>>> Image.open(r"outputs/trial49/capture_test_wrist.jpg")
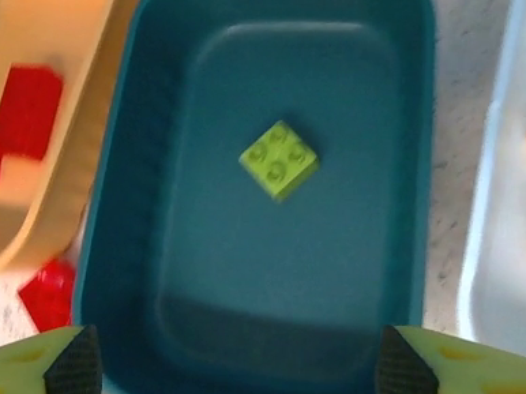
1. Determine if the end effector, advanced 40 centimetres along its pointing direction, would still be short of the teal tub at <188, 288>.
no
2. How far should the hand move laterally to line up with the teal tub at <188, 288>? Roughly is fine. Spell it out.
left: three centimetres
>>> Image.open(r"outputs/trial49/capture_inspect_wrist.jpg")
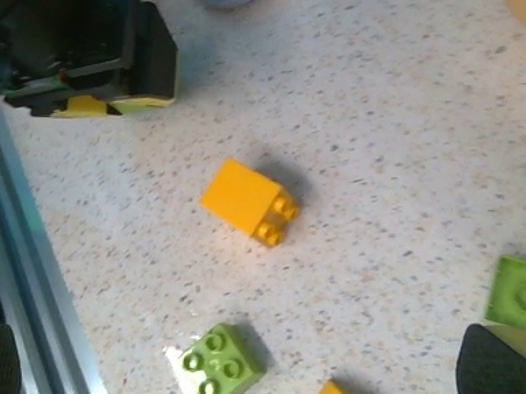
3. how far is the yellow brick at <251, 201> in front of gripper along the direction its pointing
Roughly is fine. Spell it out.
eighteen centimetres
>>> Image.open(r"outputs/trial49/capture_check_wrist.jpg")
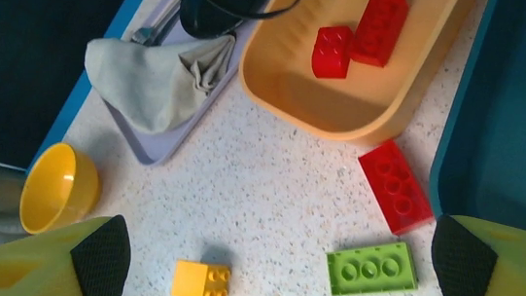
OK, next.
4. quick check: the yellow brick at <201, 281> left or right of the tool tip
left
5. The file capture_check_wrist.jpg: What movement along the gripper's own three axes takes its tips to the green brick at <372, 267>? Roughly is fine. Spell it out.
right: seven centimetres; down: seventeen centimetres; forward: thirteen centimetres
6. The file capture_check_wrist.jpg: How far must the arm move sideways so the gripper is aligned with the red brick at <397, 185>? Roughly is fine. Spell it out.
right: nine centimetres
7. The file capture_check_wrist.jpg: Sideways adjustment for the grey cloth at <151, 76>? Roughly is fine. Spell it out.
left: seventeen centimetres
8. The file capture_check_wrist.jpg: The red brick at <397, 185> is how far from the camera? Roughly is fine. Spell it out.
twenty-nine centimetres
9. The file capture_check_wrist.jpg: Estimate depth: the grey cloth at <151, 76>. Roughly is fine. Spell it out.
fifty centimetres
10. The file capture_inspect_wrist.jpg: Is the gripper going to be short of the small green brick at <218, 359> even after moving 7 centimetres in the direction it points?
yes
